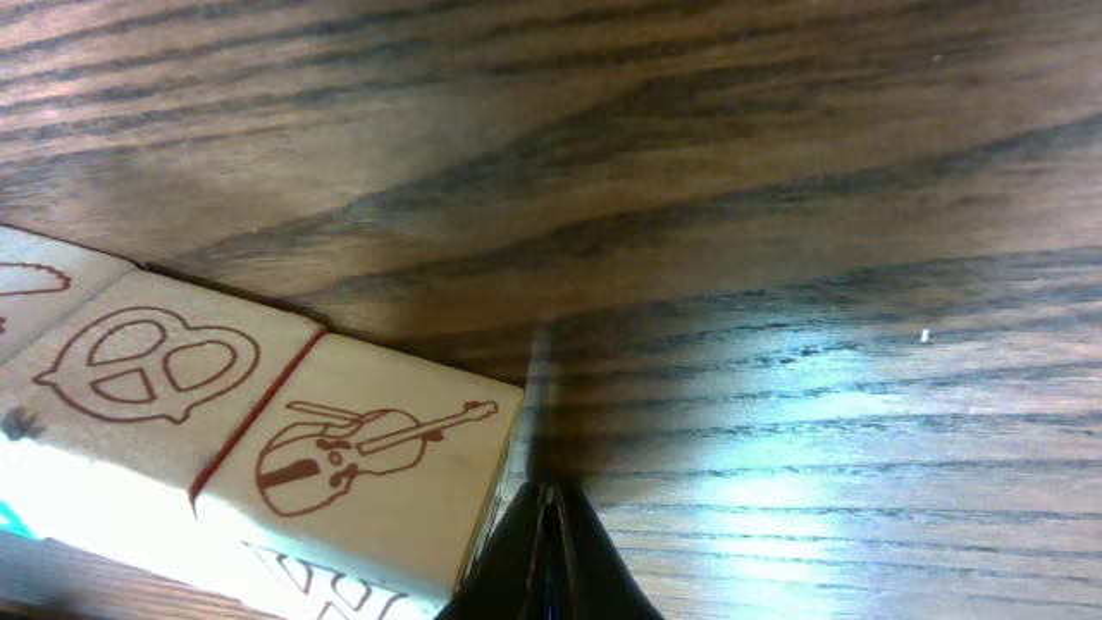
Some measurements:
If you cut the photo in half but wanted to keep the pretzel block seen at [131, 390], which half would you keep, right or left? Answer in JSON.
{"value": "left"}

If the picture were reflected across its vertical centre line, is the pretzel block seen at [131, 390] then to the right or left of the violin block seen at [353, 483]? Answer in JSON.
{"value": "right"}

